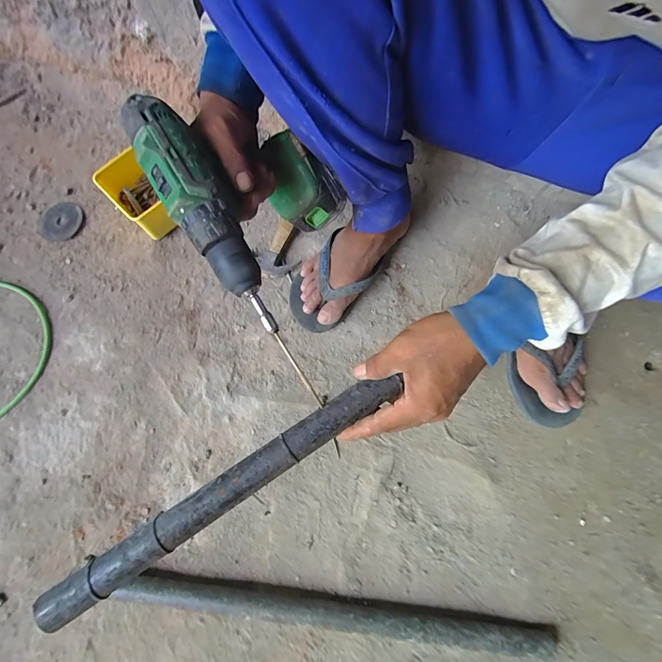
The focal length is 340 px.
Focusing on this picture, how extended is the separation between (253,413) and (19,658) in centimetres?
44.3

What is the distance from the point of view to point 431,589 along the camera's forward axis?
477mm

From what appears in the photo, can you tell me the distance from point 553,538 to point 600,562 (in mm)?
69

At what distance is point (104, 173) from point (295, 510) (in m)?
0.59

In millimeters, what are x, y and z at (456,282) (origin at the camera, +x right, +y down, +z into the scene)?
(208, -80, 566)

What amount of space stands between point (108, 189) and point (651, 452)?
910 mm

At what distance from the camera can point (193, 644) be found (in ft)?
1.53

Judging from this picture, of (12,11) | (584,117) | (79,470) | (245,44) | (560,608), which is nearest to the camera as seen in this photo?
(245,44)

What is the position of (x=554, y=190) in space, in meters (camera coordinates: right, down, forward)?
(0.359, -0.226, 0.551)

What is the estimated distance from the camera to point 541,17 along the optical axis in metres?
0.27

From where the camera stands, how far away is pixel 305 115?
11.60 inches

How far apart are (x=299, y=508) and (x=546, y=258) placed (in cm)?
44.4

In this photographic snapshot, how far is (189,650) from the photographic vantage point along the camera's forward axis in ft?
1.52

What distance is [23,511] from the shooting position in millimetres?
506

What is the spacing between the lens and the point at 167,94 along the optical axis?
0.60m

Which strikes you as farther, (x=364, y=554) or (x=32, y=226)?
(x=32, y=226)

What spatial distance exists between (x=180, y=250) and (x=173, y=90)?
0.913 feet

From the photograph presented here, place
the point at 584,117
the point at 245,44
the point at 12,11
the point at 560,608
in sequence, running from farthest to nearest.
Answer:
the point at 12,11
the point at 560,608
the point at 584,117
the point at 245,44

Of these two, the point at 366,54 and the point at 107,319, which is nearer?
the point at 366,54

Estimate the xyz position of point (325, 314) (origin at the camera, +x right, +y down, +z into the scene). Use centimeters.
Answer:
(-0.9, -2.5, 52.6)

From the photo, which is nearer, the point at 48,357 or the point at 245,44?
the point at 245,44

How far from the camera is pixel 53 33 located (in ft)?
1.89

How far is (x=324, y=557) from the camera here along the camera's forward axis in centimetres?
48.7
